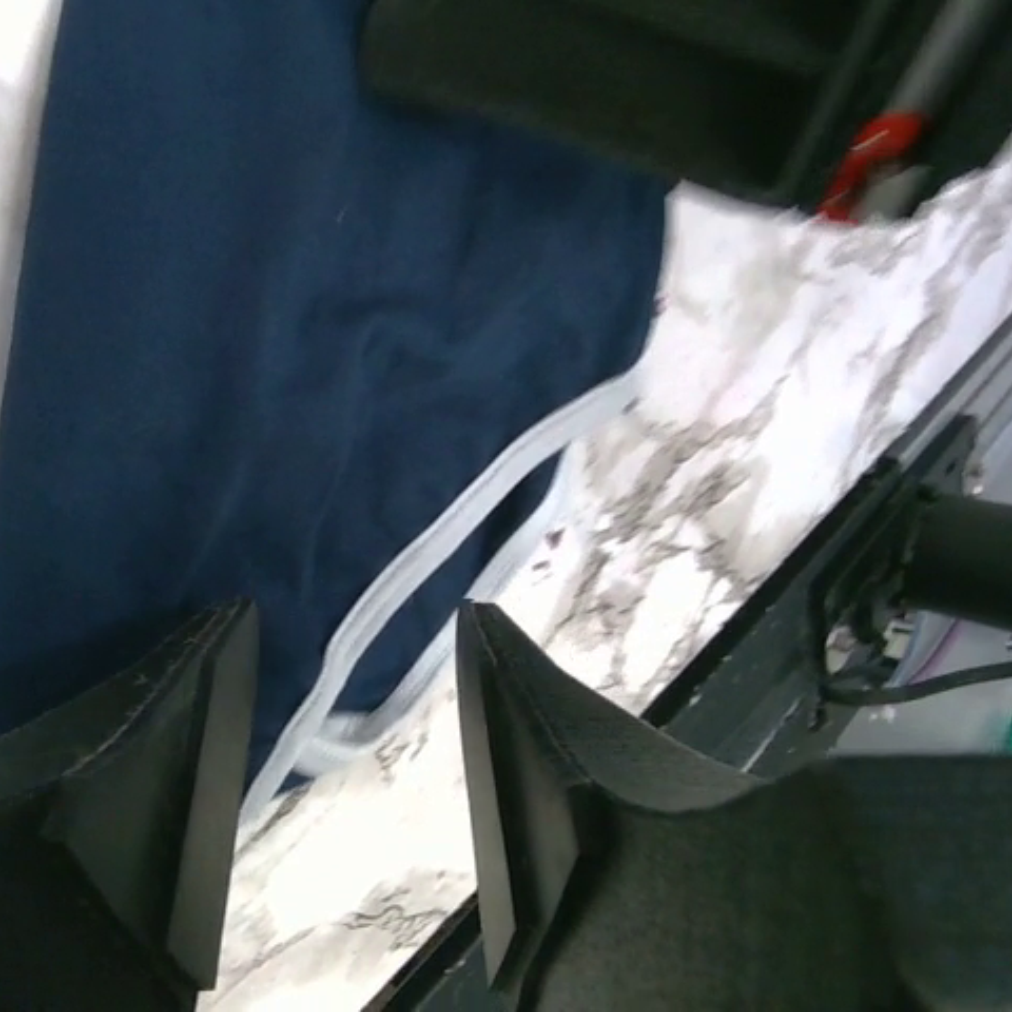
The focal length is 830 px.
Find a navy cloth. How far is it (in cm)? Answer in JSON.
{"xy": [304, 296], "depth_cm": 16.0}
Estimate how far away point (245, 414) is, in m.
0.16
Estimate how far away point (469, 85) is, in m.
0.15
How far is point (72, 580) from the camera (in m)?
0.14
